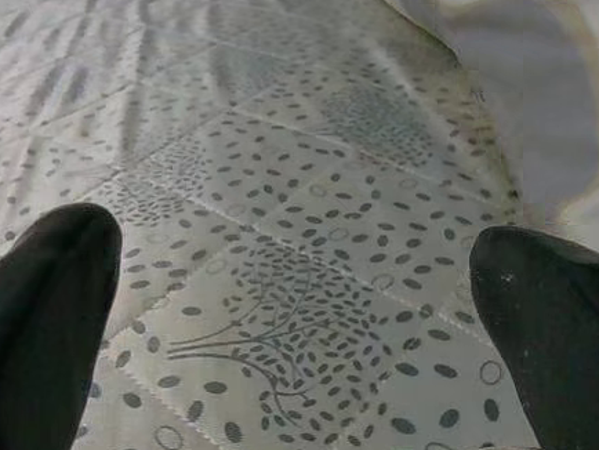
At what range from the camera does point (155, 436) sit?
21.0 centimetres

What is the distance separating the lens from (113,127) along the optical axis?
395 millimetres

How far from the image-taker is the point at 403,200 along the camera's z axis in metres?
0.32

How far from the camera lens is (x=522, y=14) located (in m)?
0.33

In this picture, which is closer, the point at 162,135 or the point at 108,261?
the point at 108,261

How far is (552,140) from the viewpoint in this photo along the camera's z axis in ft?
0.95

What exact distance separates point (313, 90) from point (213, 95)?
3.08 inches

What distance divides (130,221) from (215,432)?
142mm

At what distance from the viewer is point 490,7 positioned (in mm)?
356

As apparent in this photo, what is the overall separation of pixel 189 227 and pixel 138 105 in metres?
0.16

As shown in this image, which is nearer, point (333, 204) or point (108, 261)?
point (108, 261)

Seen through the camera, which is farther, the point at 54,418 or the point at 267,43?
the point at 267,43

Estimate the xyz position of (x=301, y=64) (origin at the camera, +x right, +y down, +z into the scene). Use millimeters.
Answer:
(1, -136, 470)

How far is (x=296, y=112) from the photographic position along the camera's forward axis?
1.323 ft

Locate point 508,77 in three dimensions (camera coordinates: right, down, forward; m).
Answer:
(0.121, -0.086, 0.330)

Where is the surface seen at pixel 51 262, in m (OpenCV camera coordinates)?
(-0.034, 0.005, 0.075)

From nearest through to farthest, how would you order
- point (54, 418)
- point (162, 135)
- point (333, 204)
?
point (54, 418), point (333, 204), point (162, 135)

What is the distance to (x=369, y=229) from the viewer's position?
0.30 meters

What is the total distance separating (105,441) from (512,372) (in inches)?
6.62

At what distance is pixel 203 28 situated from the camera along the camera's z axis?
55.0 cm

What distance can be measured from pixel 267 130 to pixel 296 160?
0.146 ft

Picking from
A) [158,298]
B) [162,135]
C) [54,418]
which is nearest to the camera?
[54,418]

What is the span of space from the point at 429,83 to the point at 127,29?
0.32m
